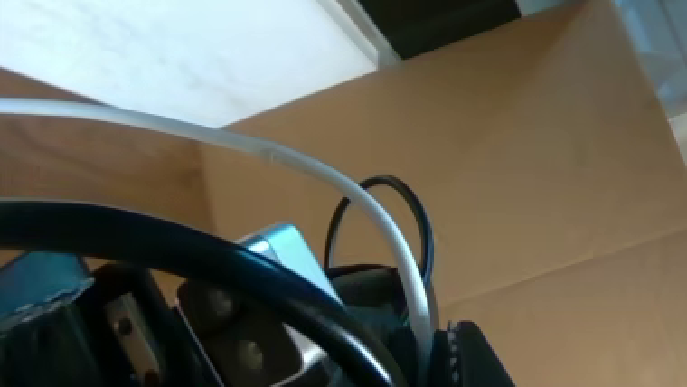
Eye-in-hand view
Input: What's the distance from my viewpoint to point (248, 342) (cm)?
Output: 18.5 cm
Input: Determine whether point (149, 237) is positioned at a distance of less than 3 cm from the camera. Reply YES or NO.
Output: NO
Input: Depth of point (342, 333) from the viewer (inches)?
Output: 3.1 in
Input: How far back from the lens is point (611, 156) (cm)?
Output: 87.0 cm
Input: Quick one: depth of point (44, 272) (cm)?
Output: 19.4 cm
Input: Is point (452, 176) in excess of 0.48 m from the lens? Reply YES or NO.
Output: YES
